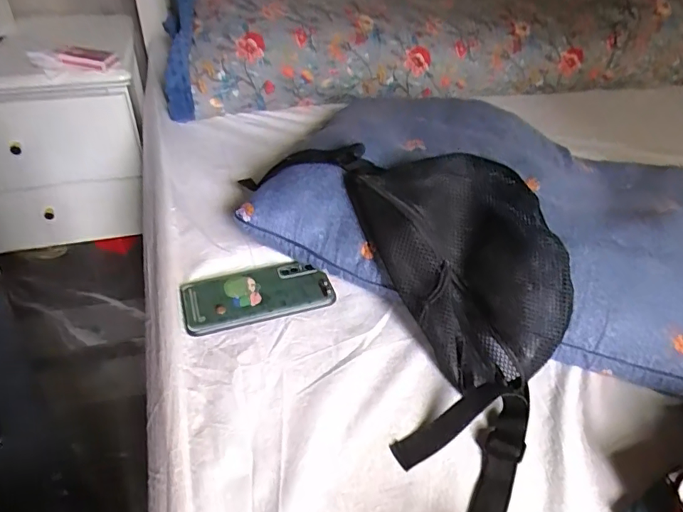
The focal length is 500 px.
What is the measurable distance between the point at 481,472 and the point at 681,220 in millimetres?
365

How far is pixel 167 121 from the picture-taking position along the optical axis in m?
0.779

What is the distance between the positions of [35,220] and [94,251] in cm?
14.1

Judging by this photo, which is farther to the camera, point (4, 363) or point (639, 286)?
point (639, 286)

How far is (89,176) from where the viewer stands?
956 mm

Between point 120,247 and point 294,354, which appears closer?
point 294,354

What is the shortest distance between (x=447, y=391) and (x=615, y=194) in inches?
13.90

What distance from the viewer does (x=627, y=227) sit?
0.555 m

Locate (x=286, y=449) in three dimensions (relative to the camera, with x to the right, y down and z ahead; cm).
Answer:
(-4.7, 16.5, 42.9)

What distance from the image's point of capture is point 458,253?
1.662 ft

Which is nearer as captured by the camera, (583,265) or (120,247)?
(583,265)

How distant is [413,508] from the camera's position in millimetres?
399

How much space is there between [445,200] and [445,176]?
2.8 cm

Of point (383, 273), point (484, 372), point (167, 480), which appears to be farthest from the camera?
point (383, 273)

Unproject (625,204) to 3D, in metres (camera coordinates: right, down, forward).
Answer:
(0.342, -0.062, 0.605)

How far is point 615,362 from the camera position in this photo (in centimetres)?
48.0

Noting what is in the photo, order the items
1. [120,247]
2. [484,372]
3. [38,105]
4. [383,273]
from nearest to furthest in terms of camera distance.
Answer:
[484,372]
[383,273]
[38,105]
[120,247]

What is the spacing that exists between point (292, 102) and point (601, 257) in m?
0.540

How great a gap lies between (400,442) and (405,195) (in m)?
0.238

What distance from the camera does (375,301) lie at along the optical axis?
558 mm

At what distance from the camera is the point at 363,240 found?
1.801ft

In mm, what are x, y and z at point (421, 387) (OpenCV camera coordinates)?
(77, 126, 484)

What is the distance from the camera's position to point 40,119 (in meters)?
0.854
